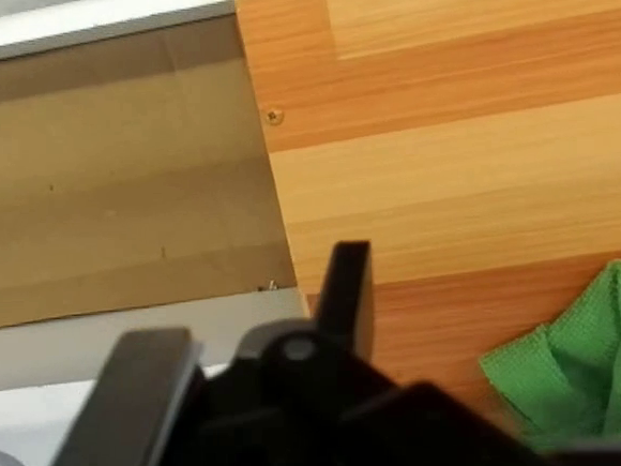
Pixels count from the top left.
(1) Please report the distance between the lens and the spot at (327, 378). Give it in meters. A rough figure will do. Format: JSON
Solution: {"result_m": 0.11}
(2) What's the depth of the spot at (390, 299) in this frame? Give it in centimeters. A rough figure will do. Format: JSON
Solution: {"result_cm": 31}
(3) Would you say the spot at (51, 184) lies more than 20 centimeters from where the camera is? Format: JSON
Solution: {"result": true}
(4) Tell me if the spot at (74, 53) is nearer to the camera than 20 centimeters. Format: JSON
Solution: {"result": false}
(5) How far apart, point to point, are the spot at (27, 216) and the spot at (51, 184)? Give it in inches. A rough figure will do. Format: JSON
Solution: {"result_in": 1}
